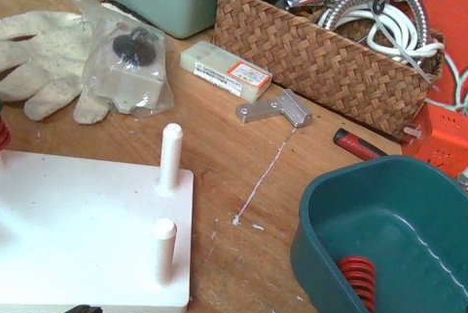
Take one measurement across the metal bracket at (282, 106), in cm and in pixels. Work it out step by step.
Real size ~ 7.0 cm
Opposite edges: (245, 103), (309, 109)
Apparent size = sqrt((309 - 245)**2 + (109 - 103)**2) = 64 px
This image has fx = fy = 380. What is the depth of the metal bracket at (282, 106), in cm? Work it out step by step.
Distance from the camera = focal length * real size / apparent size = 380 * 7.0 / 64 = 41.6 cm
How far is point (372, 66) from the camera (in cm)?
40.0
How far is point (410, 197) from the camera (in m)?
0.348
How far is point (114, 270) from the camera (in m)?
0.242
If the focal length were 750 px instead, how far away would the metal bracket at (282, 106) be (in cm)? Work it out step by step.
Distance from the camera = focal length * real size / apparent size = 750 * 7.0 / 64 = 82.0 cm
